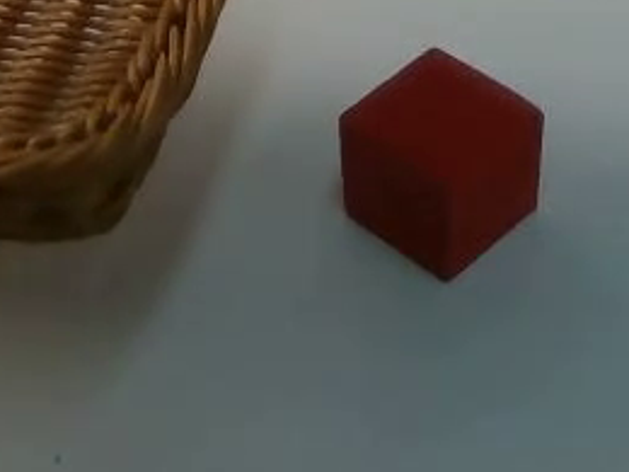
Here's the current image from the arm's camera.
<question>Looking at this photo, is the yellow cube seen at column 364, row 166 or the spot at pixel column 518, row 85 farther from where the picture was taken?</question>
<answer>Not in this picture</answer>
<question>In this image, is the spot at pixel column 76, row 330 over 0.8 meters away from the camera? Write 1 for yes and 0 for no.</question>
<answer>0</answer>
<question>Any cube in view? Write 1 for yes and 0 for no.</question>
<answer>1</answer>
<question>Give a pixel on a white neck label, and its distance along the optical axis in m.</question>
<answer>Not visible</answer>
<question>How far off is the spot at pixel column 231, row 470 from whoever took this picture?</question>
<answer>About 0.459 meters</answer>
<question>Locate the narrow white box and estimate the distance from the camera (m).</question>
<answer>Narrow white box not visible</answer>
